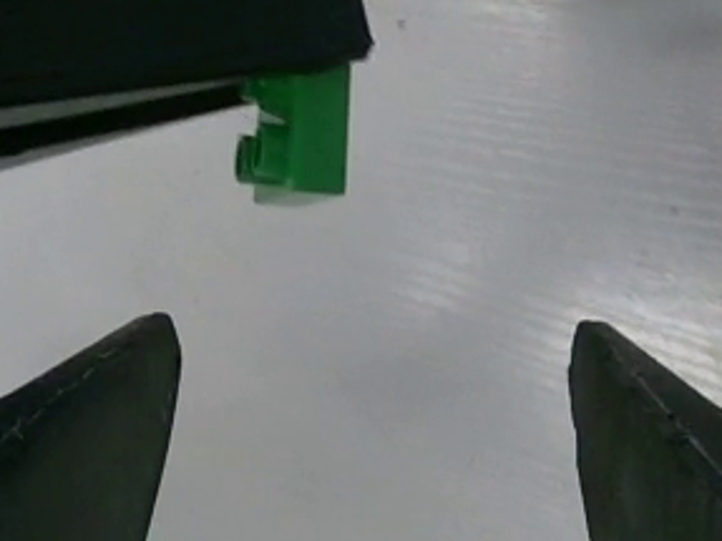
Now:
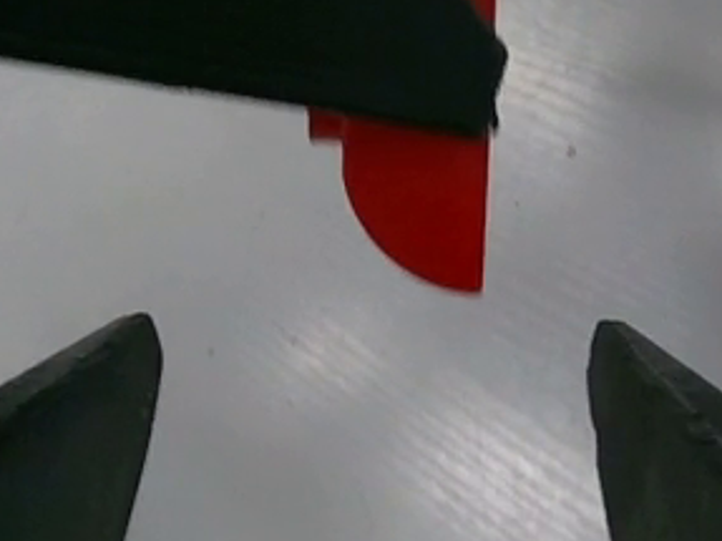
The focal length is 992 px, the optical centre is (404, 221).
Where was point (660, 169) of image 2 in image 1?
[472, 10]
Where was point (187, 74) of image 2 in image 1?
moved
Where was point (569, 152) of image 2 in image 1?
[401, 24]
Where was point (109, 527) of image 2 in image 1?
on the gripper
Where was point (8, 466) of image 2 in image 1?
on the gripper
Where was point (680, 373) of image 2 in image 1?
on the gripper
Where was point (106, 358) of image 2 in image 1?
on the gripper
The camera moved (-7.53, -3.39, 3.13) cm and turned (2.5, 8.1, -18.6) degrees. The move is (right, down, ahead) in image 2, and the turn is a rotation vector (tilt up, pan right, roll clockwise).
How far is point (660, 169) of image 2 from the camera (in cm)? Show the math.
Same point in image 1: (472, 10)
Lens distortion: small
Corrected for the turn = (472, 10) rotated by (-2.5, -8.1, 18.6) degrees = (390, 65)
Shift in x = 390 − 660 = -270 px
Pixels from centre = 390 − 404 = -14 px
Depth = (focal length × move right − pixels from centre × move ahead) ÷ shift = (992 × (-7.53) − (-14) × 3.13) ÷ (-270) = (-7469.76 − (-43.82)) ÷ (-270) = -7425.94 ÷ (-270) = 27.5 cm
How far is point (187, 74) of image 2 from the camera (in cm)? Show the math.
Same point in image 1: it moved, so can't triangulate
Depth by eye ≈ 10.7 cm
